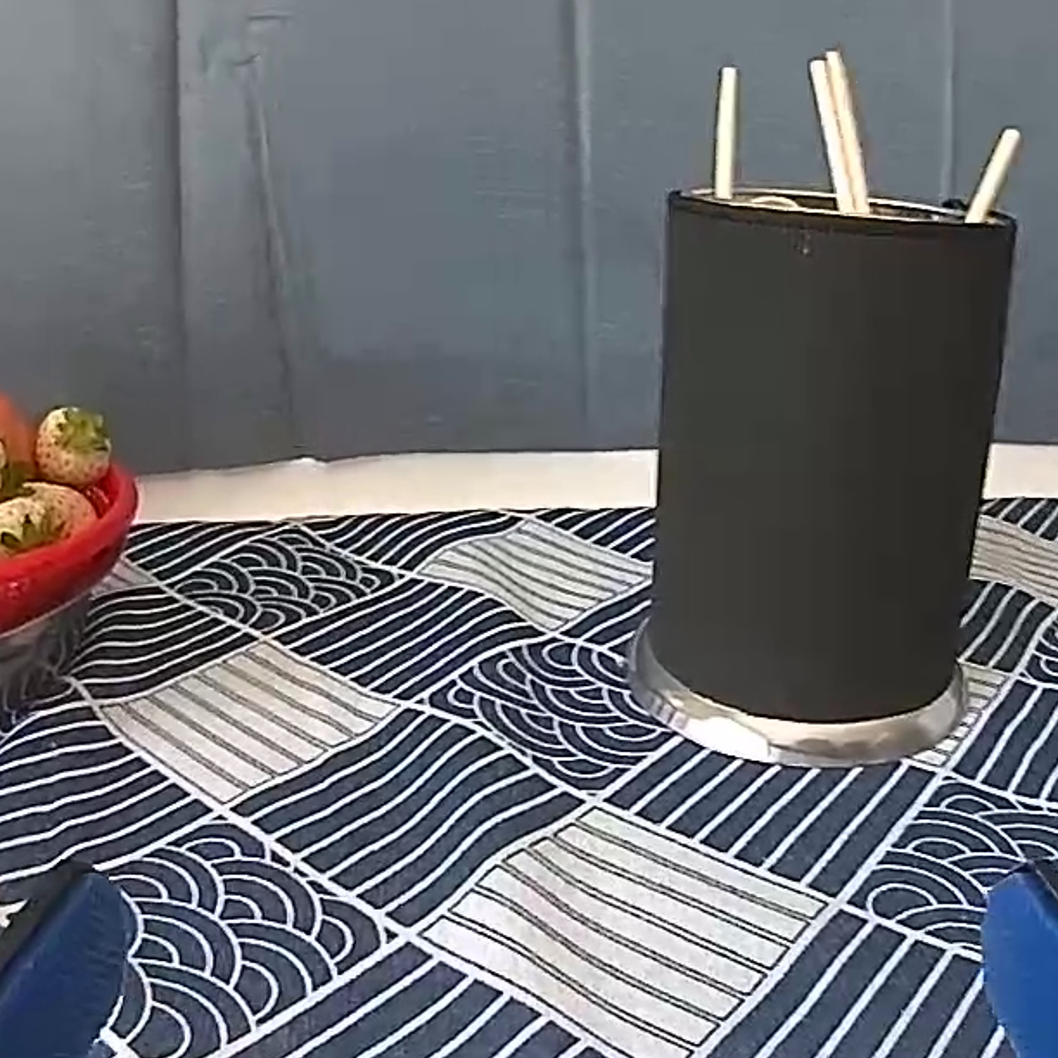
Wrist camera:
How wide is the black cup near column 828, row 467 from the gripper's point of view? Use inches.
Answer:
Roughly 3.8 inches
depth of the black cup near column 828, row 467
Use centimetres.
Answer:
Roughly 28.4 centimetres
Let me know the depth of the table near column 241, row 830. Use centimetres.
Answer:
Roughly 27.9 centimetres
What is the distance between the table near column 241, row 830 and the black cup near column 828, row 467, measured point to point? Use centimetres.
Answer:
Roughly 19.0 centimetres
